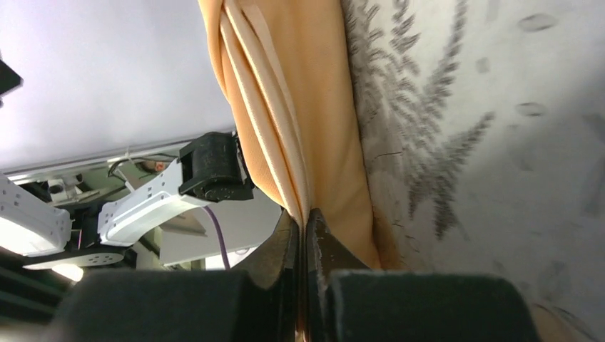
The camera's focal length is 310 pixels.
Need to know the nearer one: the surface at <86, 249> or the surface at <462, 209>. Use a full sentence.
=> Of the surface at <86, 249> and the surface at <462, 209>, nearest the camera position is the surface at <462, 209>.
Please tell me the depth of the surface at <417, 201> as seen from the camera. Use a full sentence.
=> The camera is separated from the surface at <417, 201> by 11.4 cm.
From the camera, how far is the surface at <59, 229>? Use a full sentence.
=> In camera coordinates, the surface at <59, 229> has a depth of 44.1 cm.
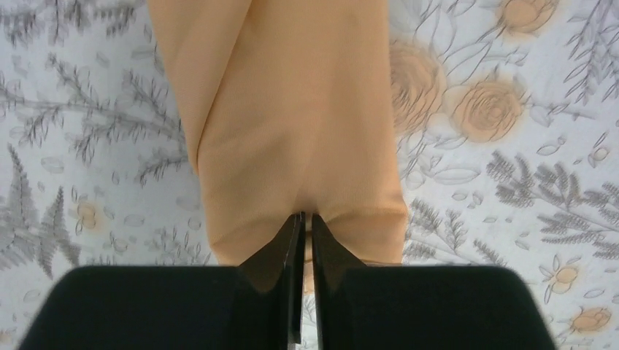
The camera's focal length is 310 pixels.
Please tell me the depth of the surface at <470, 135> as seen from the camera. Use a full sentence.
=> The camera is separated from the surface at <470, 135> by 13.7 cm.
From the camera, how far is the surface at <385, 121>? Use a full sentence.
=> In camera coordinates, the surface at <385, 121> has a depth of 12.9 cm.
